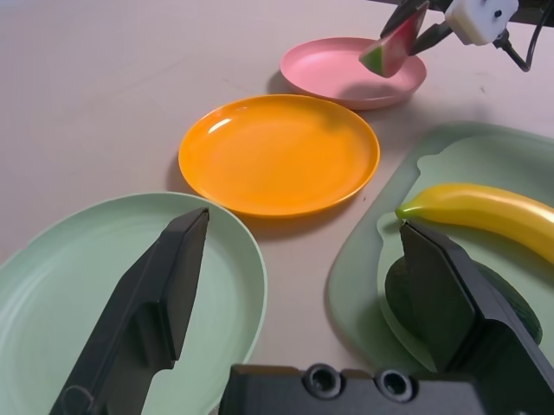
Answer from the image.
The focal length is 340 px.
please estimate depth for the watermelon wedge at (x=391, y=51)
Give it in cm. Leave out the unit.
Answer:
40.0
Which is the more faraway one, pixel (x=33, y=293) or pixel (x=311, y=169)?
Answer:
pixel (x=311, y=169)
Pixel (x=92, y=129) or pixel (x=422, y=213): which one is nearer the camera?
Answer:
pixel (x=422, y=213)
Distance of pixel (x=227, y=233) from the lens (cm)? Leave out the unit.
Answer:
27.3
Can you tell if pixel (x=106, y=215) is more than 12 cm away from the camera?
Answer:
Yes.
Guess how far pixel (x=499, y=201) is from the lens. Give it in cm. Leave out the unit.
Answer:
26.7
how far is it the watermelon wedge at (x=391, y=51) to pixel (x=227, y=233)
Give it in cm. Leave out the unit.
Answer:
29.9
